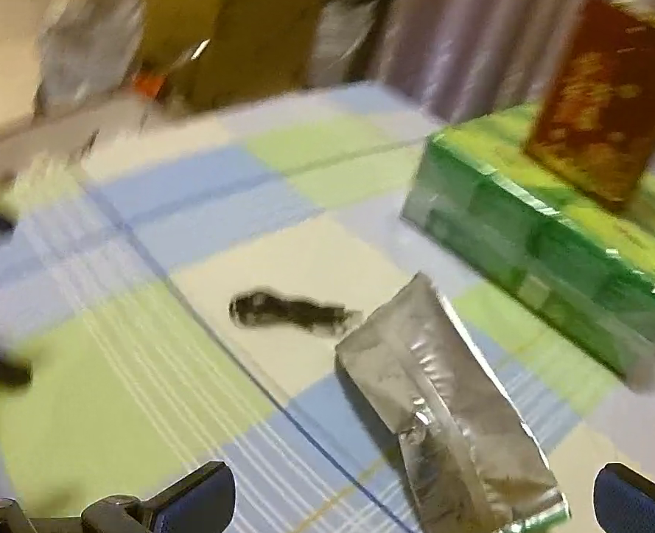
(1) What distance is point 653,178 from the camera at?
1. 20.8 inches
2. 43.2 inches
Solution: 1.
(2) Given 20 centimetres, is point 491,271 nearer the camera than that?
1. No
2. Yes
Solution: 1.
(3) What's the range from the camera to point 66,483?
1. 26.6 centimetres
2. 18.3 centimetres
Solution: 1.
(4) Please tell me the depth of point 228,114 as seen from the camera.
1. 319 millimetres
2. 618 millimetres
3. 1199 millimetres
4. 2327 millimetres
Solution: 2.
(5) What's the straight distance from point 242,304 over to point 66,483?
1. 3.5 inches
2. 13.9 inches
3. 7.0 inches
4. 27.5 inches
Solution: 3.
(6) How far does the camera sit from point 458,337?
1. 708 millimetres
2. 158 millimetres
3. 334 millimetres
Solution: 3.
